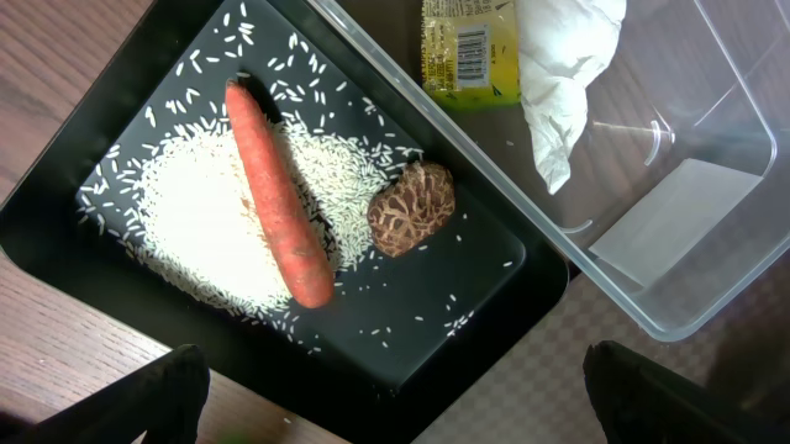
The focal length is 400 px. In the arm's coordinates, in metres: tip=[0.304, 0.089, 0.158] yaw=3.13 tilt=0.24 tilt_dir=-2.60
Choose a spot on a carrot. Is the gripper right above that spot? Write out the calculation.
Carrot: pixel (298, 252)
Going straight down, the gripper lands at: (342, 191)
Error right in the picture ~ -0.029 m
Error up in the picture ~ -0.027 m
Picture right, in the arm's axes = (cos(yaw), sin(yaw)) = (cos(3.13), sin(3.13)) = (-1.000, 0.012)
Picture up, in the arm's axes = (-sin(yaw), cos(yaw)) = (-0.012, -1.000)
Move = error right * picture right + error up * picture up = -0.029 * (-1.000, 0.012) + (-0.027) * (-0.012, -1.000) = (0.029, 0.027) m
Target = tip + move = (0.304, 0.089) + (0.029, 0.027) = (0.333, 0.116) m
Distance to move = sqrt(0.029**2 + 0.027**2) = 0.040 m
Lined up (within 0.02 m)? 0.040 >= 0.02, so no
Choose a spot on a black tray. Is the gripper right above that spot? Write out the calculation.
Black tray: pixel (372, 390)
Going straight down, the gripper lands at: (342, 191)
Error right in the picture ~ 0.017 m
Error up in the picture ~ -0.160 m
Picture right, in the arm's axes = (cos(yaw), sin(yaw)) = (cos(3.13), sin(3.13)) = (-1.000, 0.012)
Picture up, in the arm's axes = (-sin(yaw), cos(yaw)) = (-0.012, -1.000)
Move = error right * picture right + error up * picture up = 0.017 * (-1.000, 0.012) + (-0.160) * (-0.012, -1.000) = (-0.015, 0.160) m
Target = tip + move = (0.304, 0.089) + (-0.015, 0.160) = (0.289, 0.249) m
Distance to move = sqrt((-0.015)**2 + 0.160**2) = 0.161 m
Lined up (within 0.02 m)? 0.161 >= 0.02, so no
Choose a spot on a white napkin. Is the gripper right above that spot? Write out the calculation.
White napkin: pixel (569, 28)
Going straight down, the gripper lands at: (342, 191)
Error right in the picture ~ 0.124 m
Error up in the picture ~ 0.093 m
Picture right, in the arm's axes = (cos(yaw), sin(yaw)) = (cos(3.13), sin(3.13)) = (-1.000, 0.012)
Picture up, in the arm's axes = (-sin(yaw), cos(yaw)) = (-0.012, -1.000)
Move = error right * picture right + error up * picture up = 0.124 * (-1.000, 0.012) + 0.093 * (-0.012, -1.000) = (-0.125, -0.092) m
Target = tip + move = (0.304, 0.089) + (-0.125, -0.092) = (0.179, -0.003) m
Distance to move = sqrt((-0.125)**2 + (-0.092)**2) = 0.155 m
Lined up (within 0.02 m)? 0.155 >= 0.02, so no
